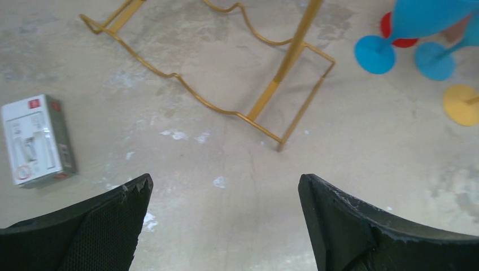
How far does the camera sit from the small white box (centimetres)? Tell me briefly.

The depth of the small white box is 30.2 cm.

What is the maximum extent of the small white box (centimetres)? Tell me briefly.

The span of the small white box along its longest direction is 11.1 cm.

